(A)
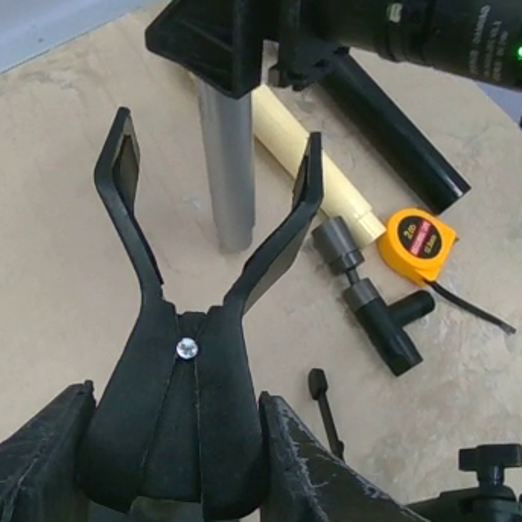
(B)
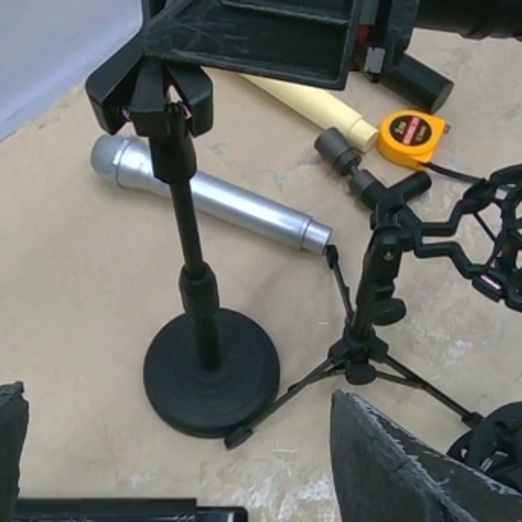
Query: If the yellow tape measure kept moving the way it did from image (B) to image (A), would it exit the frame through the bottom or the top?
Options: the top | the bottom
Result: the bottom
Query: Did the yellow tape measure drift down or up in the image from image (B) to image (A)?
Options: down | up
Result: down
